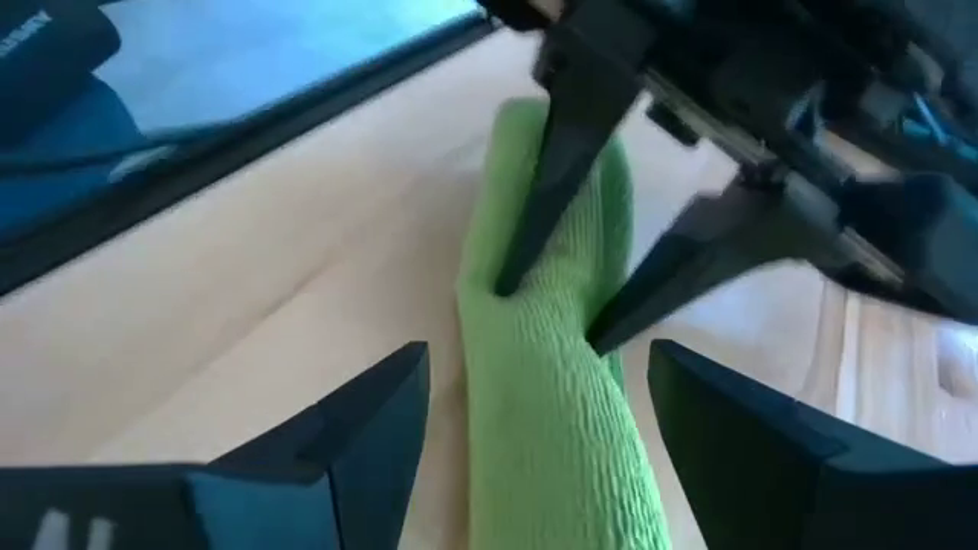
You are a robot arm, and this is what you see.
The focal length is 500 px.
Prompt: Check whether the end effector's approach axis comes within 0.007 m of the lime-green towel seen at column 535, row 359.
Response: nope

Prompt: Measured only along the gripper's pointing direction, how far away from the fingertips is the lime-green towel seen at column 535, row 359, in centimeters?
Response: 3.2

